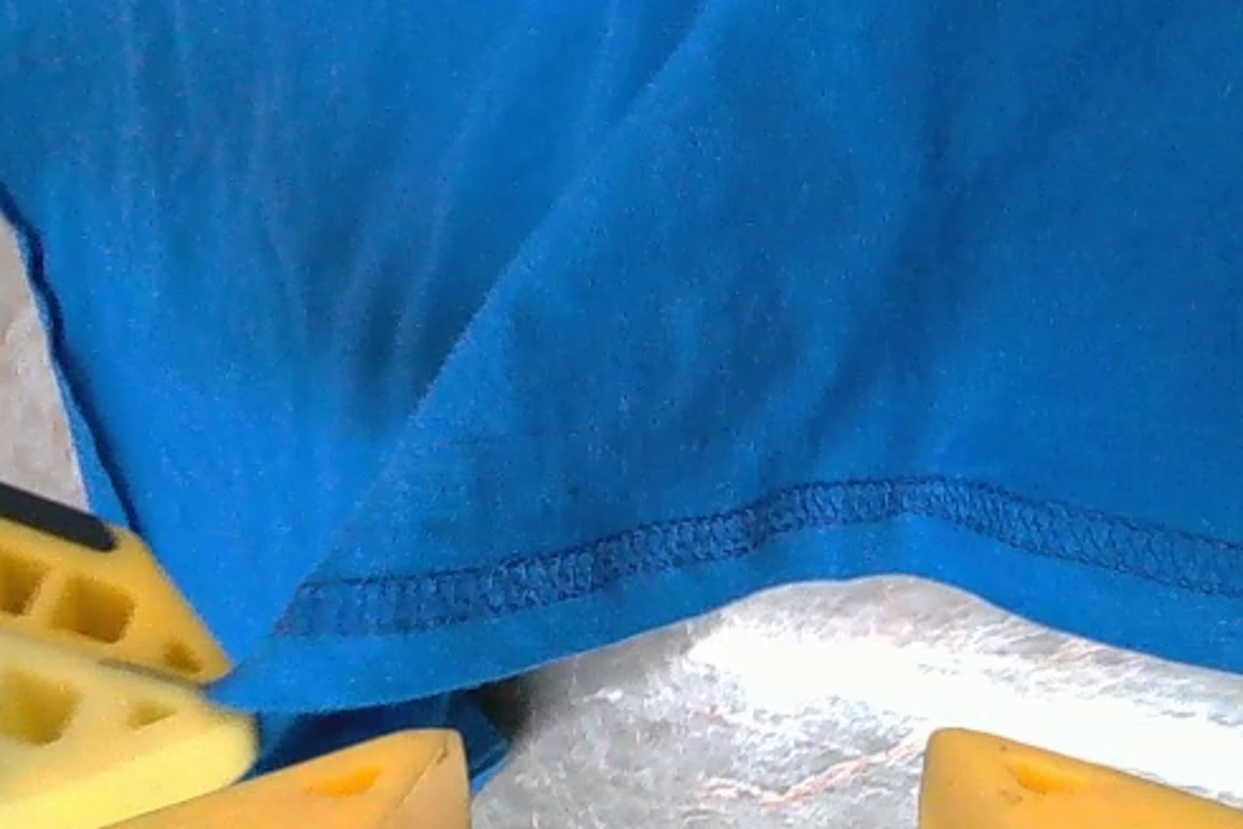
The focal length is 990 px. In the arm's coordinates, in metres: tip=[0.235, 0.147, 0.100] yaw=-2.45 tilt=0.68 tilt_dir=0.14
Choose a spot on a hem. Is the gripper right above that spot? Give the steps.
Hem: pixel (934, 513)
Going straight down, the gripper lands at: (977, 573)
Error right in the image ≈ -0.008 m
Error up in the image ≈ 0.009 m
Image right, in the arm's axes = (cos(yaw), sin(yaw)) = (cos(-2.45), sin(-2.45)) = (-0.770, -0.638)
Image up, in the arm's axes = (-sin(yaw), cos(yaw)) = (0.638, -0.770)
Move = error right · image right + error up · image up = -0.008 · (-0.770, -0.638) + 0.009 · (0.638, -0.770) = (0.012, -0.002) m
Goal = tip + move = (0.235, 0.147) + (0.012, -0.002) = (0.247, 0.145) m
Length of the move = √(0.012² + (-0.002)²) = 0.012 m
Lined up (within 0.02 m)? 0.012 < 0.02, so yes
